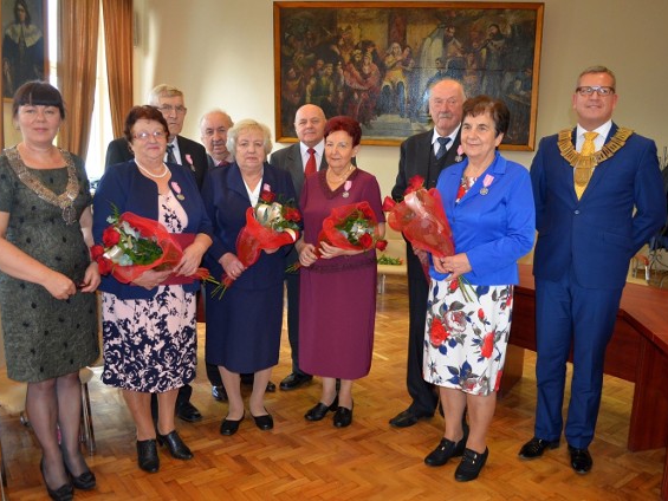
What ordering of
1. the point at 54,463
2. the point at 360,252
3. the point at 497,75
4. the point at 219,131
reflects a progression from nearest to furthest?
the point at 54,463 → the point at 360,252 → the point at 219,131 → the point at 497,75

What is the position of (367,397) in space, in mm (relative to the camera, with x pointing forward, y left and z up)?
(3804, -215, -952)

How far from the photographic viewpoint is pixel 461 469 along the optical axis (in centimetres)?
274

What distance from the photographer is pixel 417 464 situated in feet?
9.52

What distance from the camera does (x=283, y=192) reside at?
3113 mm

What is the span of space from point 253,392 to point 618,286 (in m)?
1.97

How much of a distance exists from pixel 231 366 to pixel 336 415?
0.70 metres

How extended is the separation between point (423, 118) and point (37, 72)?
468cm

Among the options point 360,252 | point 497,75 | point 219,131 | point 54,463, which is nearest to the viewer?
point 54,463

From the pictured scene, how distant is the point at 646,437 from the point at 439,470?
1.14m

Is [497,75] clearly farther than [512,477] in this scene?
Yes

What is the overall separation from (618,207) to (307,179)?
154 cm

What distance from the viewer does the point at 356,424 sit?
11.1 feet

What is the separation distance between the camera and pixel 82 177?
2.48m

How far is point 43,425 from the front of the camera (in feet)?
8.12

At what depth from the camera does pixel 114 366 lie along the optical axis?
2670 millimetres

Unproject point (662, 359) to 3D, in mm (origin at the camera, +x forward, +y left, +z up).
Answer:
(2945, -1658, -551)

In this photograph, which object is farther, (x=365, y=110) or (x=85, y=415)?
(x=365, y=110)

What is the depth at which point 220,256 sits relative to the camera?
297 centimetres

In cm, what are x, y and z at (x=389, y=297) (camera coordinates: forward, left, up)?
(695, -66, -55)

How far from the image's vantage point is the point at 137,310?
2619 millimetres

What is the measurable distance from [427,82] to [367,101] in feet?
2.69

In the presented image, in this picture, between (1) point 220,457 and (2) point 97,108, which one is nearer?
(1) point 220,457
